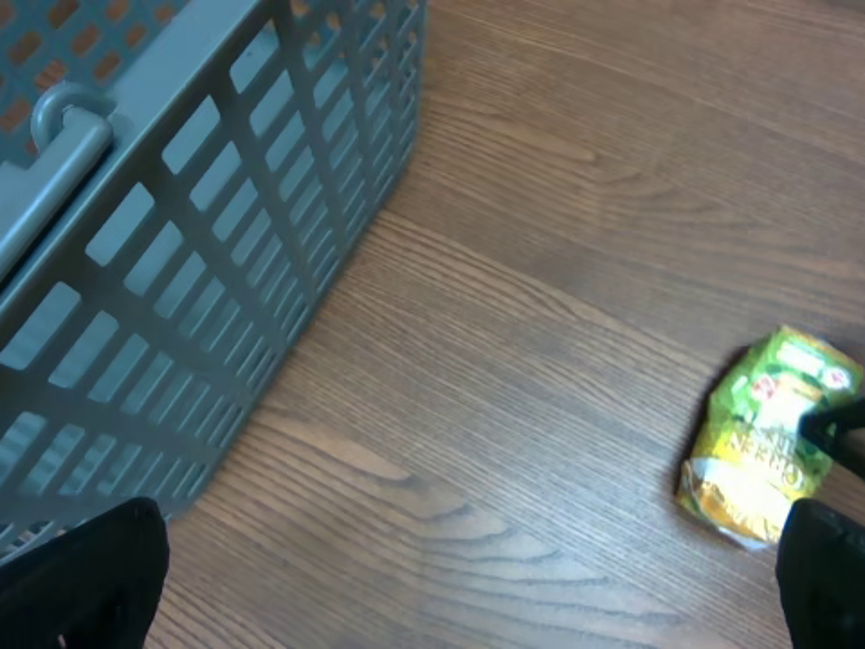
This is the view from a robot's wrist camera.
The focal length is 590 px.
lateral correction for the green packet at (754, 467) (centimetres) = 17.0 right
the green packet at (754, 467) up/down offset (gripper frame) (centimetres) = 15.2 down
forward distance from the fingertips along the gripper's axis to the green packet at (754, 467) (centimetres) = 19.9
